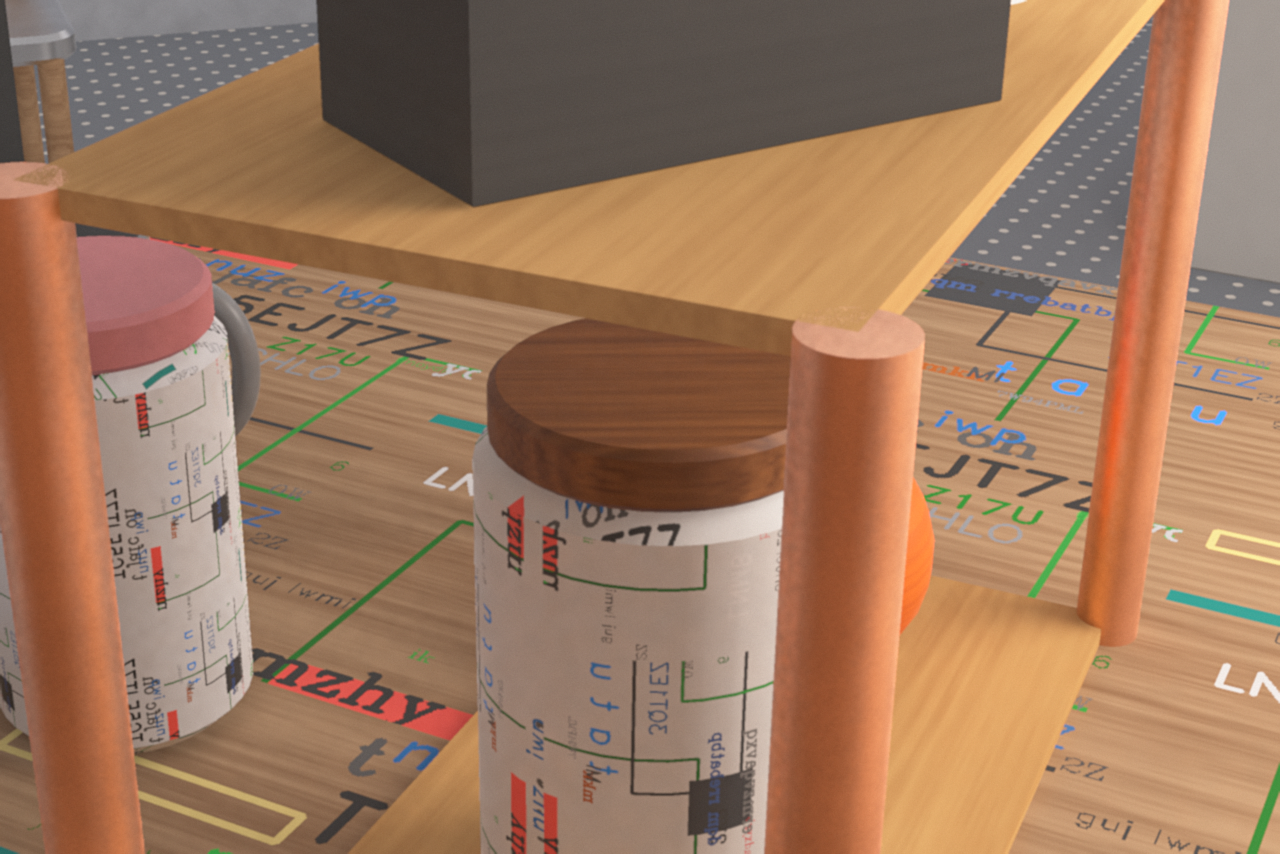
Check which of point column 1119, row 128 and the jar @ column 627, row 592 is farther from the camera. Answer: point column 1119, row 128
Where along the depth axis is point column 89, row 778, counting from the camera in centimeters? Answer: 40.4
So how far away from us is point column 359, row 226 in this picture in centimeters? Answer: 34.1
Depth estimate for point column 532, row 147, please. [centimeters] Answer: 35.2
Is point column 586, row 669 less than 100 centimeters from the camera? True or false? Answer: true
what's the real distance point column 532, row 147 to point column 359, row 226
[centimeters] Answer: 3.4
